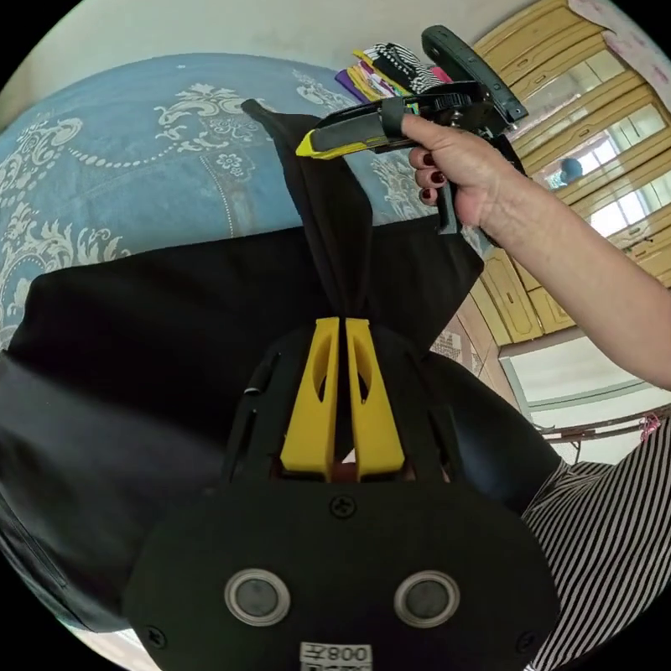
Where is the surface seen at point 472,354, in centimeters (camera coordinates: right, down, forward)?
(87.7, 12.4, 136.5)

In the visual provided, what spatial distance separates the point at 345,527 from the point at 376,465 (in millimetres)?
22

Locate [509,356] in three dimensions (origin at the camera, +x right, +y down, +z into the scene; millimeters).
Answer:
(1310, 161, 1494)

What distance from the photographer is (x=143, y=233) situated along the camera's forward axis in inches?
7.38

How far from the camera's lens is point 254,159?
280 mm

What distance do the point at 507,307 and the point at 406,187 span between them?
138.1 cm

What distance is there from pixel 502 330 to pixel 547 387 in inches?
24.86

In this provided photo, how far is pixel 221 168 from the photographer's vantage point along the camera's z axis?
9.87 inches

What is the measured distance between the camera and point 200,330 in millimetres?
184

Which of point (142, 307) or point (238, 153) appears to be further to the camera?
point (238, 153)

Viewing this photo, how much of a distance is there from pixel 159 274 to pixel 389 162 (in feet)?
1.783

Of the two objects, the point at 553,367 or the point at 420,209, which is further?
the point at 553,367

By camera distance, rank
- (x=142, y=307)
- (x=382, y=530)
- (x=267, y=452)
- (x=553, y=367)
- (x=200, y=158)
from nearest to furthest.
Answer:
(x=382, y=530) < (x=267, y=452) < (x=142, y=307) < (x=200, y=158) < (x=553, y=367)

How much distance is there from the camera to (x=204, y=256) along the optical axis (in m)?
0.194

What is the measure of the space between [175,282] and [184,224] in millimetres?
87

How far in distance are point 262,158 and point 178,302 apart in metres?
0.262

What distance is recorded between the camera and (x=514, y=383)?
1577 millimetres

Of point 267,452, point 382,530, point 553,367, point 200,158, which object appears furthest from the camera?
point 553,367

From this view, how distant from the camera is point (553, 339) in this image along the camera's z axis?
1.213 metres

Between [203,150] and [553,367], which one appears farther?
[553,367]

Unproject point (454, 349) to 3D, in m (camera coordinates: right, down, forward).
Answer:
(0.682, 0.081, 1.260)

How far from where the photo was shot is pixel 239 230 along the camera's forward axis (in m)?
0.244

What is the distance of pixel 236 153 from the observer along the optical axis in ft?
0.879
